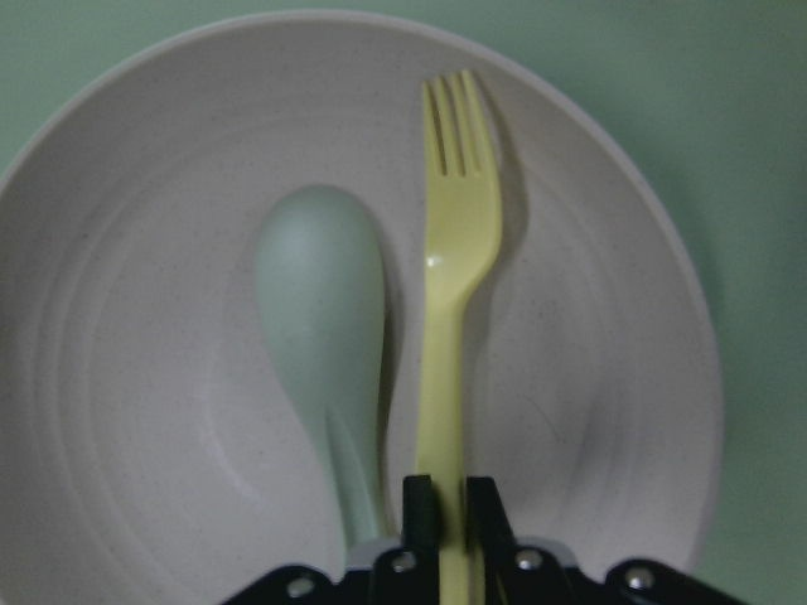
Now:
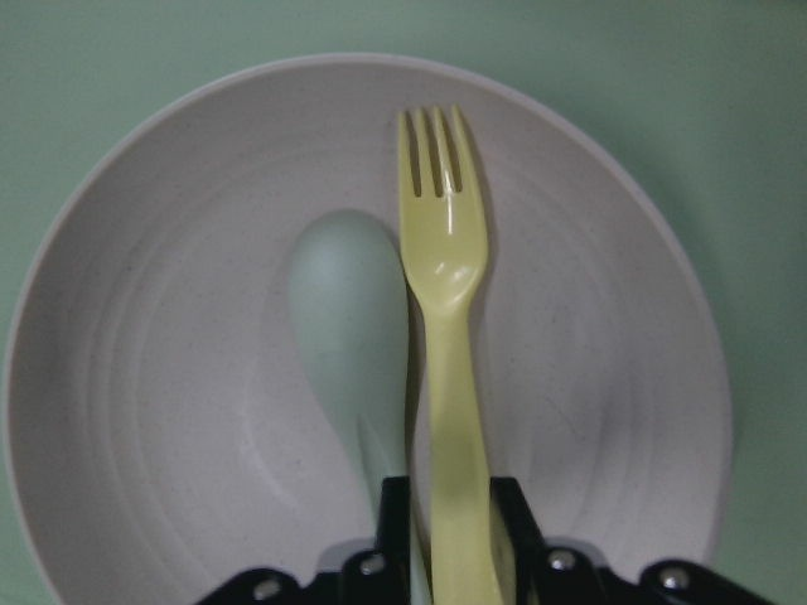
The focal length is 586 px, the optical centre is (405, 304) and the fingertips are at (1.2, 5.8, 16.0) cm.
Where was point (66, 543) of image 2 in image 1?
[4, 530]
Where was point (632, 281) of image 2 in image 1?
[627, 277]
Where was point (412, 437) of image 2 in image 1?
[386, 432]
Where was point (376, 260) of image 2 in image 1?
[352, 241]
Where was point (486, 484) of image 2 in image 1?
[462, 483]
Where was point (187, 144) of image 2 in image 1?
[153, 101]
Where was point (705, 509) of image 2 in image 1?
[687, 521]
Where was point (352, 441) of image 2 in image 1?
[320, 433]
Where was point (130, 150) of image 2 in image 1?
[90, 103]
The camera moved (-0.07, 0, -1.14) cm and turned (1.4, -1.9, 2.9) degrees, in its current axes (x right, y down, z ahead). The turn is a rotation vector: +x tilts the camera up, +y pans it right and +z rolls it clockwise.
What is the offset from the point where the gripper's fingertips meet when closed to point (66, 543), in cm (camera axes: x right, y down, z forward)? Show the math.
Match in image 1: (4, 530)
Lens distortion: small
With the camera's turn undone = (4, 530) rotated by (-1.4, 1.9, -2.9) degrees = (40, 561)
Shift in x = 40 - 66 = -26 px
Pixels from centre = 40 - 405 = -365 px
Depth = (focal length * move right - pixels from centre * move ahead) / shift = (586 * (-0.07) - (-365) * (-1.14)) / (-26) = (-41.02 - 416.1) / (-26) = -457.12 / (-26) = 17.6 cm
Right of the camera = (x - centre x) * depth / focal length = (66 - 405) * 17.6 / 586 = -10.2 cm
Down from the camera = (y - centre y) * depth / focal length = (543 - 304) * 17.6 / 586 = 7.2 cm
From the fingertips = (right, down, depth) - fingertips = (-10.2, 7.2, 17.6) - (1.2, 5.8, 16.0) = (-11.4, 1.4, 1.6) cm
If I closed now, would that point be between the fingertips? no
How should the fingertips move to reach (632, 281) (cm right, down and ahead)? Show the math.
Match in image 1: (627, 277)
Lens distortion: small
With the camera's turn undone = (627, 277) rotated by (-1.4, 1.9, -2.9) degrees = (648, 279)
Shift in x = 648 - 632 = 16 px
Pixels from centre = 648 - 405 = 243 px
Depth = (focal length * move right - pixels from centre * move ahead) / shift = (586 * (-0.07) - 243 * (-1.14)) / 16 = (-41.02 - (-277.02)) / 16 = 236 / 16 = 14.8 cm
Right of the camera = (x - centre x) * depth / focal length = (632 - 405) * 14.8 / 586 = 5.7 cm
Down from the camera = (y - centre y) * depth / focal length = (281 - 304) * 14.8 / 586 = -0.6 cm
From the fingertips = (right, down, depth) - fingertips = (5.7, -0.6, 14.8) - (1.2, 5.8, 16.0) = (4.5, -6.4, -1.2) cm
If I closed now, would that point be between the fingertips? no
